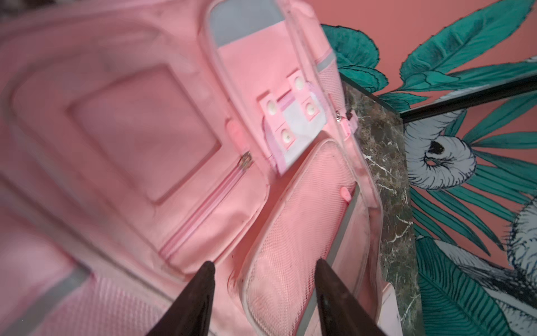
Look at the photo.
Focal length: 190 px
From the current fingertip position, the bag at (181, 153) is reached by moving 5.7 cm to the left, 3.2 cm up and 6.3 cm forward.
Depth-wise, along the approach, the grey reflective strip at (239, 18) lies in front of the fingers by 16.1 cm.
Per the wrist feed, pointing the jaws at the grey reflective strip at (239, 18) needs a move up.
